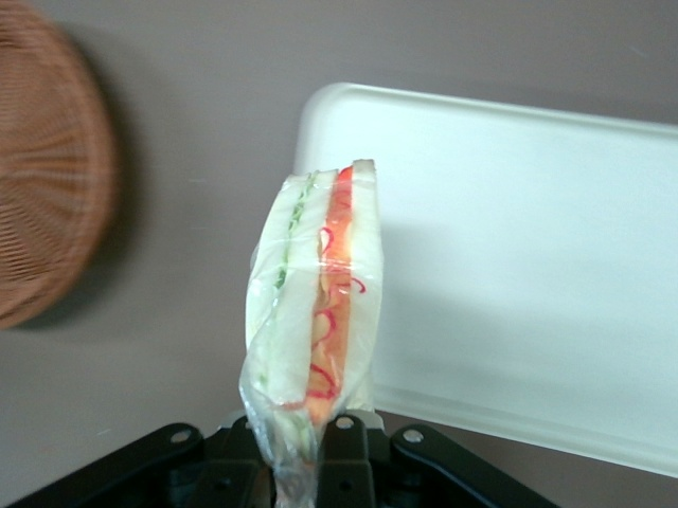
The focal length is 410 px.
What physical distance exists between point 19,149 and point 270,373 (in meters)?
0.394

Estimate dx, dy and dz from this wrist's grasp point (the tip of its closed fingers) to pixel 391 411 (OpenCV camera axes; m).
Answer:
(0.056, 0.081, 0.198)

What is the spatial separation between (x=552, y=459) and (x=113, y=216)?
44.5cm

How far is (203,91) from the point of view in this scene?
35.8cm

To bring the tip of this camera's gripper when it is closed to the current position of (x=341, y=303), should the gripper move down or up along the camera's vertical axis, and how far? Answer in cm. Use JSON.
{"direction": "up", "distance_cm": 3.8}

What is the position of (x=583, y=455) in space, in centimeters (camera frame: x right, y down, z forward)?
(20.1, 16.4, 34.0)

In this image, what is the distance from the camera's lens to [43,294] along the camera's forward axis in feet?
1.123

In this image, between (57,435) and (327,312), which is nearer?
(327,312)

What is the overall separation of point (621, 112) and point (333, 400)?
1.067ft

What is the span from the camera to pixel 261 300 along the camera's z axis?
0.145m

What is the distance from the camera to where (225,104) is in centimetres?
35.6

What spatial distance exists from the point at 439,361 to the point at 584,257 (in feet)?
0.469

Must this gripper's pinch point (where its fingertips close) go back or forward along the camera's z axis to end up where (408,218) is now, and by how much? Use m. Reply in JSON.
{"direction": "forward", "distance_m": 0.178}

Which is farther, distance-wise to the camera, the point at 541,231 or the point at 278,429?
the point at 541,231

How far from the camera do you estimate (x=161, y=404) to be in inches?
15.70

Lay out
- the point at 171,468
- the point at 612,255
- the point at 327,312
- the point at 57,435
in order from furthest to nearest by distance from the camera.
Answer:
1. the point at 57,435
2. the point at 612,255
3. the point at 327,312
4. the point at 171,468

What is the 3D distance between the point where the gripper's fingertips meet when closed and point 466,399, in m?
0.231

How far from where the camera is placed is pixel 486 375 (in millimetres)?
346

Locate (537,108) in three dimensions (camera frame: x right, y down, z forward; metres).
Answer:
(0.153, -0.118, 0.319)

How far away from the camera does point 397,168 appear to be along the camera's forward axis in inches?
13.33

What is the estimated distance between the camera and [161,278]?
1.256ft

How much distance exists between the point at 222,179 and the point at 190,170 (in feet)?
0.104

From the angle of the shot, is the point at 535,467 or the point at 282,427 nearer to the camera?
the point at 282,427

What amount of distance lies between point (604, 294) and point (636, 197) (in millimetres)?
79

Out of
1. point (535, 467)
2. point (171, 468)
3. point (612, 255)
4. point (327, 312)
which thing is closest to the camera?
point (171, 468)

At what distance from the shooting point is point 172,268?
380 mm

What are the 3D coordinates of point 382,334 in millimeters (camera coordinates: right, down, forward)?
(36, 65, 356)
